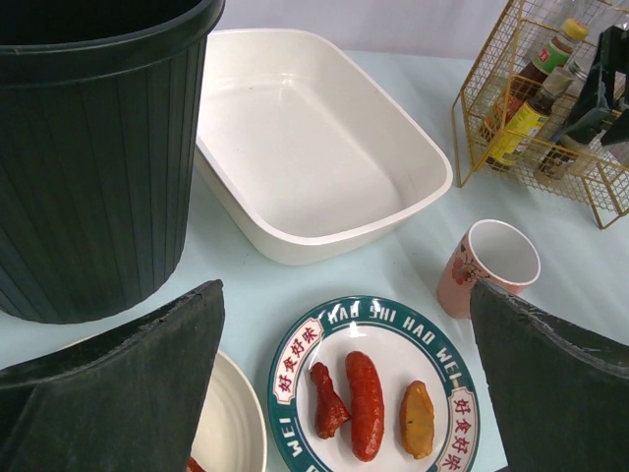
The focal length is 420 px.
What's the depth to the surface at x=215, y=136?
About 565 millimeters.
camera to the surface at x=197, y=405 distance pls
The camera is 127 millimeters from the surface at x=197, y=405.
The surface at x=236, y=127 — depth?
The camera is 584 millimeters from the surface at x=236, y=127.
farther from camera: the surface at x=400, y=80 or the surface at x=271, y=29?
The surface at x=400, y=80 is the more distant one.
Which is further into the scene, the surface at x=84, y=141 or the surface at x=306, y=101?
The surface at x=306, y=101 is further.
